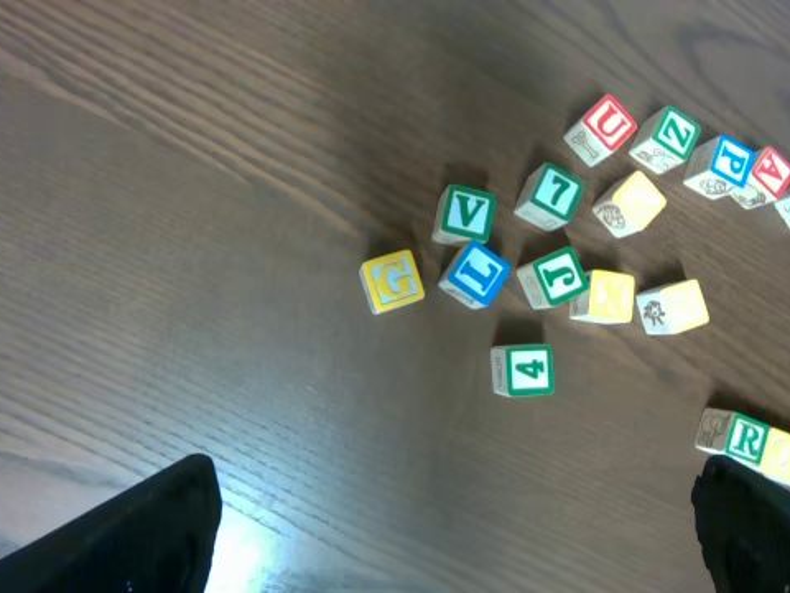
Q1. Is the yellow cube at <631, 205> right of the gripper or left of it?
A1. Right

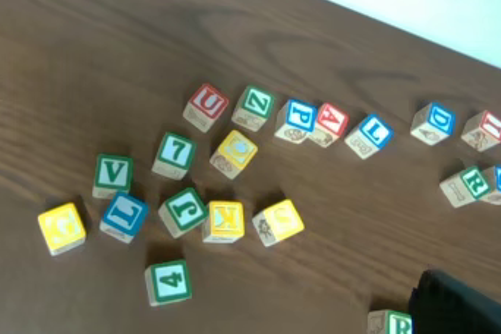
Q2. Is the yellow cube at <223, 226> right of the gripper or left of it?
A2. Right

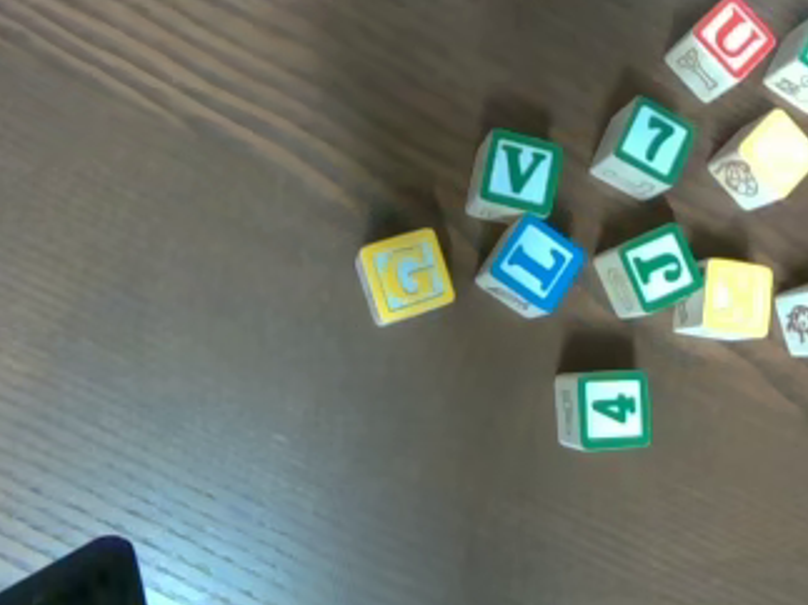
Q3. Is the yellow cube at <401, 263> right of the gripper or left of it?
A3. Left

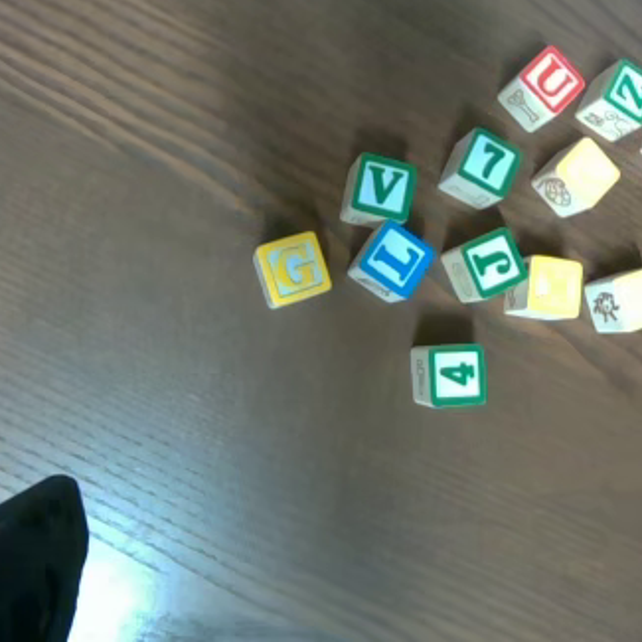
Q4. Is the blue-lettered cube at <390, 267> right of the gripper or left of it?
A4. Right

